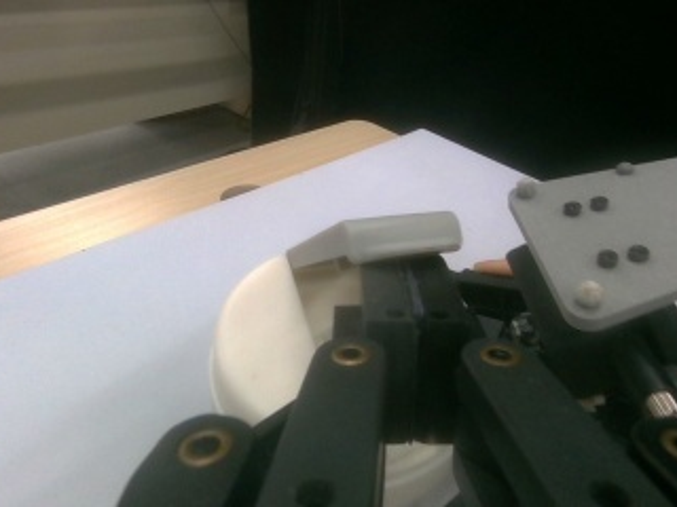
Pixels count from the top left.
Q1. What's nearer the camera in this picture, pixel x=343, y=205 or pixel x=538, y=140?
A1. pixel x=343, y=205

Q2. Find the depth of pixel x=525, y=208. A rough figure will do. Write numbers in words.
A2. five inches

Q3. How far away from the viewer does pixel x=407, y=157 sit? A rough figure will do. Write numbers in words.
A3. nineteen inches

Q4. How far would I have to move to get from pixel x=538, y=140 to pixel x=407, y=157 in a straight line? A rough figure will do. Write numbers in words.
A4. nineteen inches

Q5. Can you tell how far pixel x=390, y=208 is from the camera? A rough figure will do. Write numbers in words.
A5. sixteen inches

Q6. Checking: how far is pixel x=284, y=106 from my camera right now? A rough figure will do. Write numbers in words.
A6. sixty-three inches

Q7. What's the depth to pixel x=574, y=298? A rough figure will do. Write numbers in words.
A7. three inches

